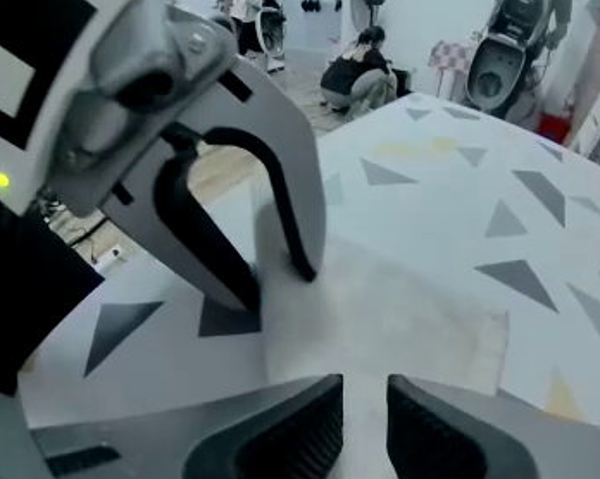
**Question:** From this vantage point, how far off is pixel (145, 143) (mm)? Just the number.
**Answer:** 106

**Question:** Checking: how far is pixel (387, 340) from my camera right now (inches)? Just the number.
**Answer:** 6

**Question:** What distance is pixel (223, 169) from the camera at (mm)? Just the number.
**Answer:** 1746

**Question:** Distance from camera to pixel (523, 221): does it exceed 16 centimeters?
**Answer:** yes

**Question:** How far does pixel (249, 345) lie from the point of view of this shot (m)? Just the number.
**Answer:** 0.16

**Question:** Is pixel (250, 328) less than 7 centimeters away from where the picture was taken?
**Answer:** no

